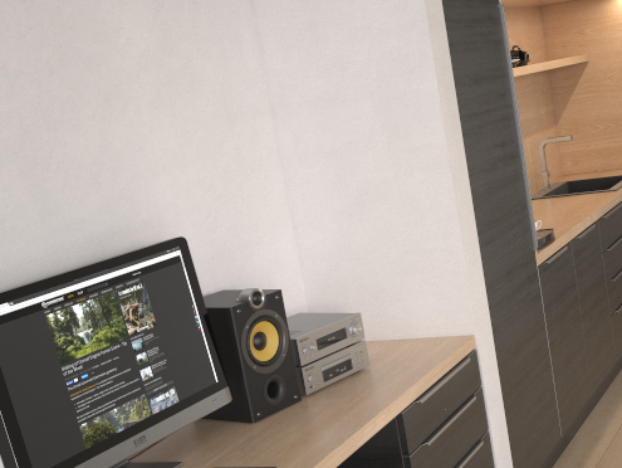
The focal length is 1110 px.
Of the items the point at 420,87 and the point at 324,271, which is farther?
the point at 324,271

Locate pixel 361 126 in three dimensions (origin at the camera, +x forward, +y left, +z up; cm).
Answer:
(362, -16, 35)

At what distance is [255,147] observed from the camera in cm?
365

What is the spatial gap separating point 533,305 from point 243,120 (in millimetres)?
1330

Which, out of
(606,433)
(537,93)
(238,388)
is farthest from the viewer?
(537,93)

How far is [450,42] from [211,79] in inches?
30.7

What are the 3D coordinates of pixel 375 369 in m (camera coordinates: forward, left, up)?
(3.38, -0.19, -0.41)

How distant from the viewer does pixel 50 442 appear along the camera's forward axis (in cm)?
252

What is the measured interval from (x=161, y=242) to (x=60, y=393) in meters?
0.53

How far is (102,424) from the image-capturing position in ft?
8.69

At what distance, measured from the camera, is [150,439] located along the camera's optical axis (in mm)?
2760

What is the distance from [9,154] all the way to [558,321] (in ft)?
8.04

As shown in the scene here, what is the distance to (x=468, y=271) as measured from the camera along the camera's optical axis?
356 cm

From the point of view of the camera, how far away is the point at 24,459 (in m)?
2.46

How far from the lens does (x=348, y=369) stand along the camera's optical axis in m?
3.33

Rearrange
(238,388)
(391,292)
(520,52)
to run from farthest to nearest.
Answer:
1. (520,52)
2. (391,292)
3. (238,388)

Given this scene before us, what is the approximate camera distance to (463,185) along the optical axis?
3.59 m

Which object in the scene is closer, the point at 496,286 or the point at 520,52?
the point at 496,286

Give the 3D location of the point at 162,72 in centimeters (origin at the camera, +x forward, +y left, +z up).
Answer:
(325, 42, 46)

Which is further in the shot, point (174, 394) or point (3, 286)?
point (174, 394)

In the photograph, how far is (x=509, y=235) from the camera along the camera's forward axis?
156 inches

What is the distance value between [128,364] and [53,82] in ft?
2.36

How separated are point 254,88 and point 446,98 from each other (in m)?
0.63
